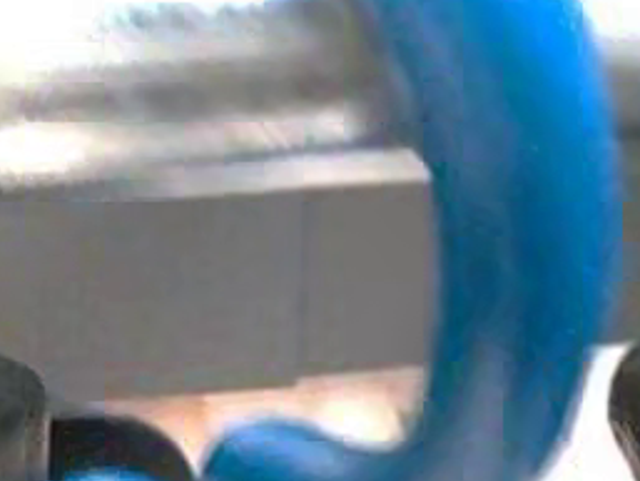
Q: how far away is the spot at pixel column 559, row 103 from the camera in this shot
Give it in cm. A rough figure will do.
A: 7 centimeters
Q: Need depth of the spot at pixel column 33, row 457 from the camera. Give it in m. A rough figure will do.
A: 0.09 meters
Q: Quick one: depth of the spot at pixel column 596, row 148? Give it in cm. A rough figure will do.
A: 7 centimeters
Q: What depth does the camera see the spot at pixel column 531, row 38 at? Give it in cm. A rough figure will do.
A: 7 centimeters
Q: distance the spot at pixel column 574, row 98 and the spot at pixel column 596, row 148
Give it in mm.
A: 4 millimeters
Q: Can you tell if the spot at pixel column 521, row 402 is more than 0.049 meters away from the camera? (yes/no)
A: Yes
